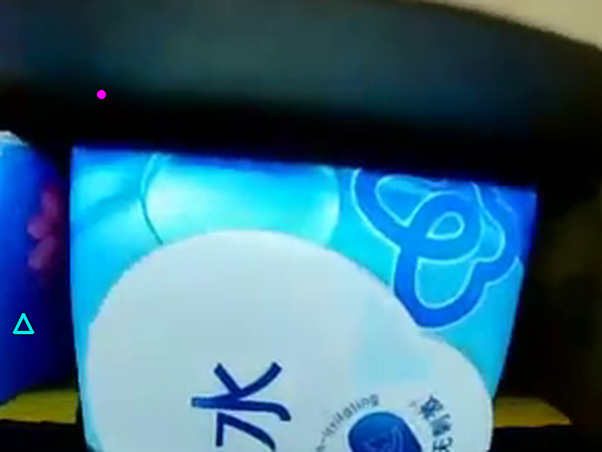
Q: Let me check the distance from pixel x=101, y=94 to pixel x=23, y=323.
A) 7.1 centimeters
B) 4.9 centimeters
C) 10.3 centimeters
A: B
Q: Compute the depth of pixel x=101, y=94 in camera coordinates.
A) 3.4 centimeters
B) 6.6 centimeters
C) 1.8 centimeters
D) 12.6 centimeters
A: B
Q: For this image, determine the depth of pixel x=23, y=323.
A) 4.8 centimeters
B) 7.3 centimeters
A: B
